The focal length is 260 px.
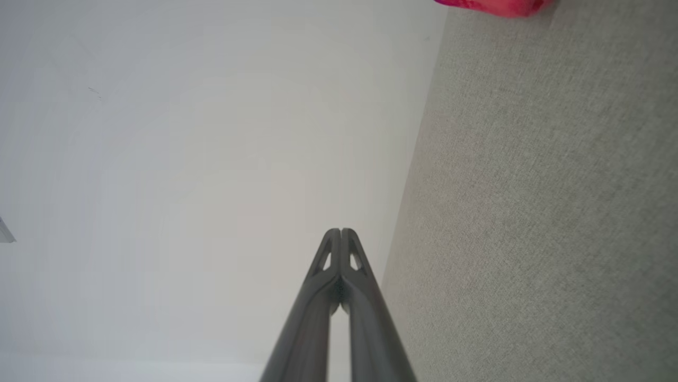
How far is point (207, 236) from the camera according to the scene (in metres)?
0.625

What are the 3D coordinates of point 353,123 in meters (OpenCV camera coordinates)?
(0.033, -0.197, 0.595)

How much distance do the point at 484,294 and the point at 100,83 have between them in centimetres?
67.8

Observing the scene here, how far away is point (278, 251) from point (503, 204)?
605mm

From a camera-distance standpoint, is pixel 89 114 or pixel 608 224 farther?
pixel 89 114

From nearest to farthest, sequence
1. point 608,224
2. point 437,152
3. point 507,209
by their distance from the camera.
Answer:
point 608,224
point 507,209
point 437,152

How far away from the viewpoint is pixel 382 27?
51.1cm

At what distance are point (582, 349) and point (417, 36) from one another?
1.903ft

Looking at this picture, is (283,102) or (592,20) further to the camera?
(283,102)

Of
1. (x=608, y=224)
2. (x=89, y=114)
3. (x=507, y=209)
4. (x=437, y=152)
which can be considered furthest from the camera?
(x=89, y=114)

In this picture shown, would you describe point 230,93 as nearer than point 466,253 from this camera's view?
No

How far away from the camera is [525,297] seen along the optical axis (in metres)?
0.154

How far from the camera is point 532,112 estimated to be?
154 millimetres

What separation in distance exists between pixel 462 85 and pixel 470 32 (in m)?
0.046

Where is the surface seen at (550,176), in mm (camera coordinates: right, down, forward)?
(117, -18, 141)

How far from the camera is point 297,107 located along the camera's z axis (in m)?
0.572

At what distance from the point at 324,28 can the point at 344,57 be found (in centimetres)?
6.4

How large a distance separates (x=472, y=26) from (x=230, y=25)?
0.467 metres

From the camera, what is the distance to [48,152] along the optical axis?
49.1cm

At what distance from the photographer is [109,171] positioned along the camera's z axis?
528 millimetres

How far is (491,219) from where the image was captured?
7.27 inches

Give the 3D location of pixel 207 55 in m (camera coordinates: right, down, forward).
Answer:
(-0.262, -0.309, 0.513)

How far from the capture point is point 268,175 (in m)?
0.635
